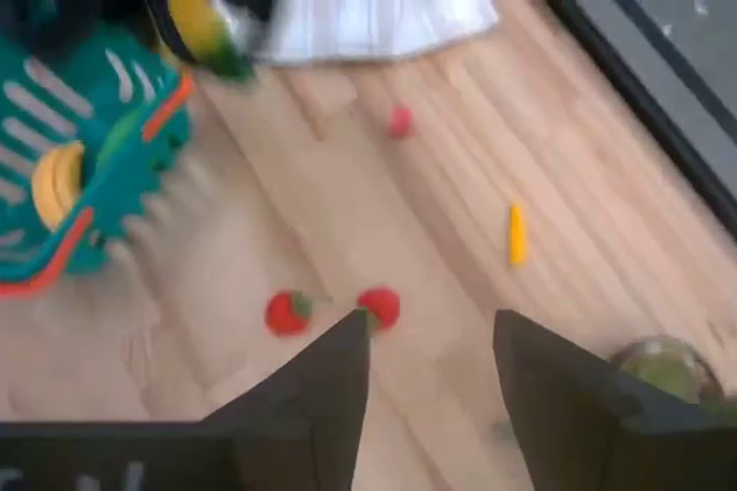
Tell me the along-axis distance from the gripper's tips to the banana located at (55, 182). Roughly is fine.
11 inches
How far must I push the gripper forward so the fingertips line up with the red strawberry located at (288, 307)? Roughly is fine.
10 inches
Determine the left-right offset of the banana located at (55, 182) from the fingertips. Roughly is fine.
12 inches left
My fingers vs the red strawberry located at (288, 307): how far apart, left to right? Roughly is fine.
4 inches left
